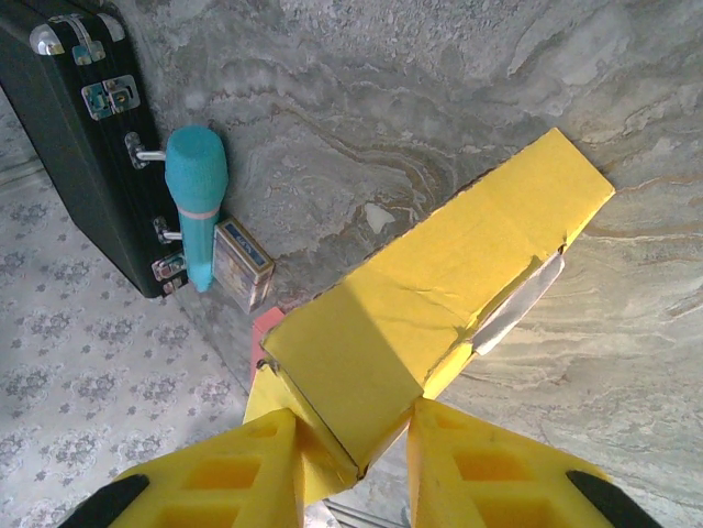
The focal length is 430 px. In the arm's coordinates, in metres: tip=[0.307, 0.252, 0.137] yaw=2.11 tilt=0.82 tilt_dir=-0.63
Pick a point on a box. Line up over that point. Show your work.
Box: at (381, 341)
Spot straight below the gripper: (357, 427)
Error right in the image ~ -0.004 m
Error up in the image ~ 0.015 m
Image right, in the arm's axes = (cos(yaw), sin(yaw)) = (cos(2.11), sin(2.11)) = (-0.513, 0.858)
Image up, in the arm's axes = (-sin(yaw), cos(yaw)) = (-0.858, -0.513)
Move = error right * image right + error up * image up = -0.004 * (-0.513, 0.858) + 0.015 * (-0.858, -0.513) = (-0.011, -0.011) m
Target = tip + move = (0.307, 0.252) + (-0.011, -0.011) = (0.296, 0.241) m
Distance to move = sqrt((-0.011)**2 + (-0.011)**2) = 0.016 m
Already lined up (within 0.02 m)? 0.016 < 0.02, so yes
